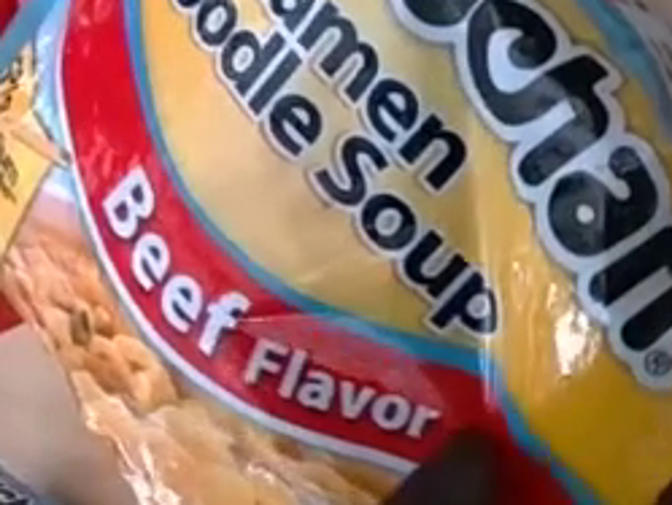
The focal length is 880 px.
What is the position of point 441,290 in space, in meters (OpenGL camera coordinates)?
(0.012, -0.004, -0.102)

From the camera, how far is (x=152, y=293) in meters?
0.12

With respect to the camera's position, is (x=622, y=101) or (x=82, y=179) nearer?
(x=622, y=101)

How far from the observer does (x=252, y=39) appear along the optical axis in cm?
11.2

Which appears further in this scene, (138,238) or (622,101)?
(138,238)

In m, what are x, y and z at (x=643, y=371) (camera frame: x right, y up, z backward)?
(0.031, -0.012, -0.085)

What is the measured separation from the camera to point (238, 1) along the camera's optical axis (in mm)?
113

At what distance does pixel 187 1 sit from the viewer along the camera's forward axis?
118 millimetres

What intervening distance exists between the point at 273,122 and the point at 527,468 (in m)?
0.05

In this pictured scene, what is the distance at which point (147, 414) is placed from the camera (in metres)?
0.13

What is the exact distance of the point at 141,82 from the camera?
123 millimetres

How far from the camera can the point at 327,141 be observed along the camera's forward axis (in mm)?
106

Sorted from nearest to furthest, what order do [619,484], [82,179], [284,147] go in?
[619,484], [284,147], [82,179]

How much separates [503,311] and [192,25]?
0.05 m

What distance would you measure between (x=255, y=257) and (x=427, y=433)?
3.1 centimetres

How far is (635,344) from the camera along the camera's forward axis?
0.09m

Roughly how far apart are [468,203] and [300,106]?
0.02 m

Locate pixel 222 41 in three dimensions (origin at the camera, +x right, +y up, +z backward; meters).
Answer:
(-0.013, 0.026, -0.114)

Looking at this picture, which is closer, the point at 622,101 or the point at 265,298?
the point at 622,101

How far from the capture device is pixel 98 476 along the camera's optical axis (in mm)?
223

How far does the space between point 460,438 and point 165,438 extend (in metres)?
0.05

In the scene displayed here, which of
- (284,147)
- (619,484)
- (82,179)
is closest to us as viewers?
(619,484)
